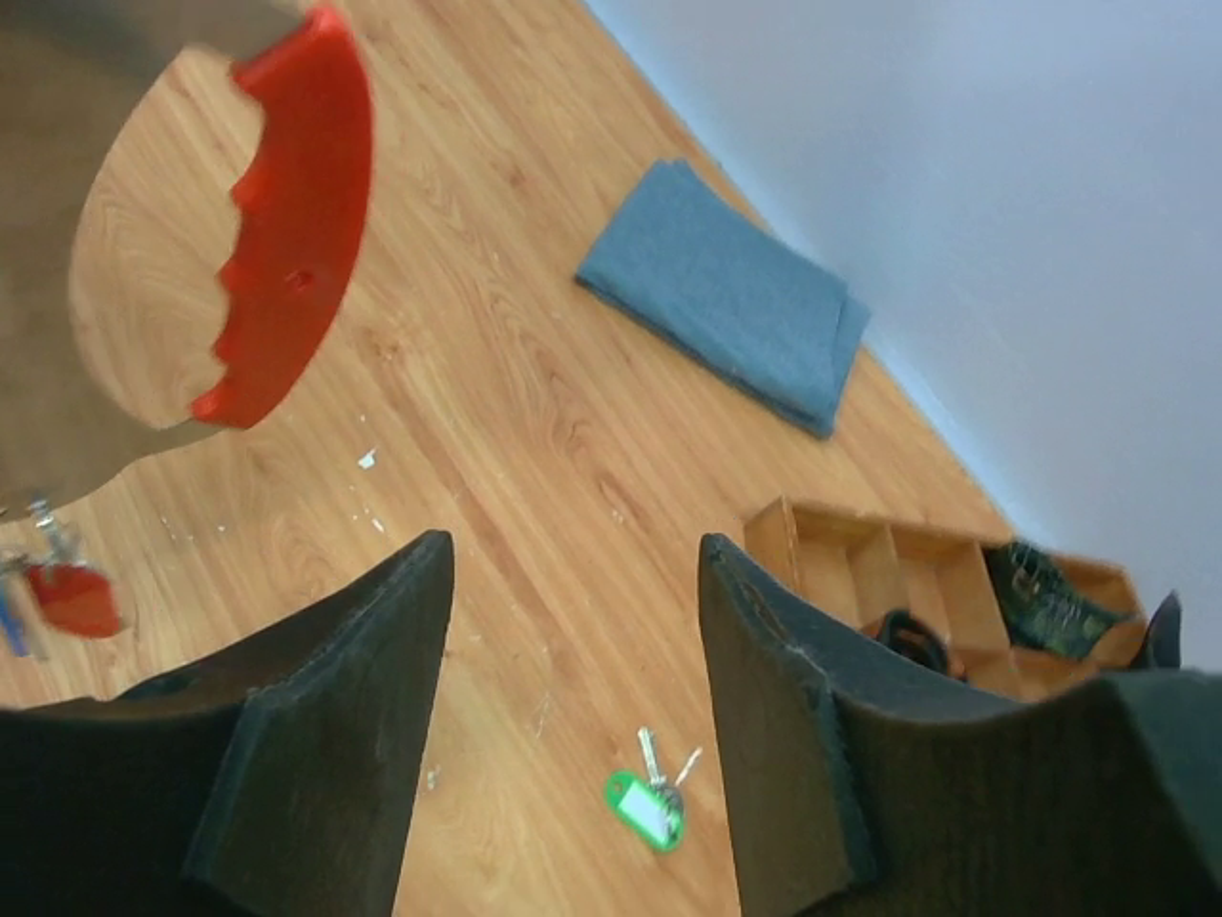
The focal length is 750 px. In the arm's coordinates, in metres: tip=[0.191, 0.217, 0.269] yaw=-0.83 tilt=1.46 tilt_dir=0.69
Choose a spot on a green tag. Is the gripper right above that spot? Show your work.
Green tag: at (634, 801)
Spot straight below the gripper: (360, 774)
Gap right in the image: about 0.141 m
Gap up in the image: about -0.003 m
Image right, in the arm's axes = (cos(yaw), sin(yaw)) = (cos(-0.83), sin(-0.83)) = (0.675, -0.738)
Image up, in the arm's axes = (-sin(yaw), cos(yaw)) = (0.738, 0.675)
Move = gap right * image right + gap up * image up = 0.141 * (0.675, -0.738) + (-0.003) * (0.738, 0.675) = (0.093, -0.106) m
Goal = tip + move = (0.191, 0.217) + (0.093, -0.106) = (0.284, 0.111) m
Distance to move = sqrt(0.093^2 + (-0.106)^2) = 0.141 m
Lined up (within 0.02 m)? 0.141 >= 0.02, so no
